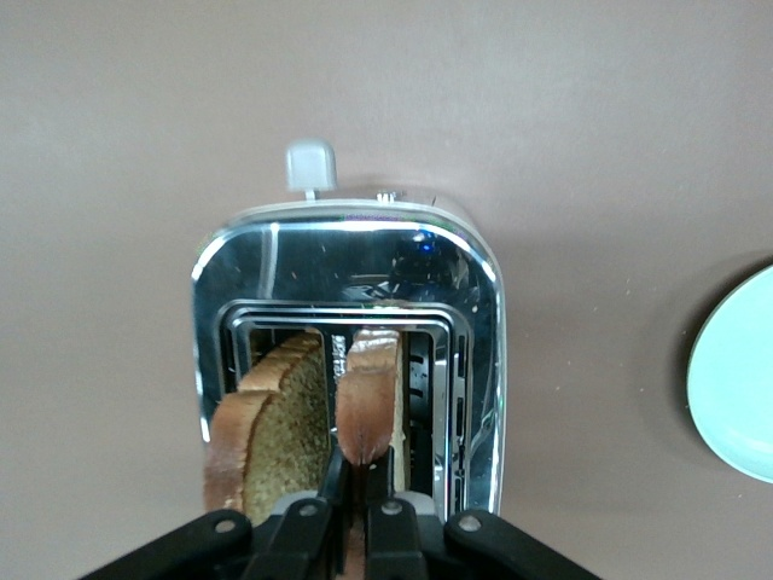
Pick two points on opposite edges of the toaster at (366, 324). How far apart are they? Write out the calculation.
Physical span: about 15.3 cm
Endpoints: (193, 269), (505, 369)
Span in pixels = sqrt((505 - 193)^2 + (369 - 269)^2) = 328 px
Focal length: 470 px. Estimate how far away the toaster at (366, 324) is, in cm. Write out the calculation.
Depth = focal length * physical span / span in pixels = 470 * 15.3 / 328 = 21.9 cm
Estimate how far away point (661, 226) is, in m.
0.363
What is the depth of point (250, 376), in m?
0.218
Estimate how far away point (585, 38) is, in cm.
33.7
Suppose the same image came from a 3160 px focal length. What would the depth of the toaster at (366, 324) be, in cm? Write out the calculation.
Depth = focal length * physical span / span in pixels = 3160 * 15.3 / 328 = 147.4 cm
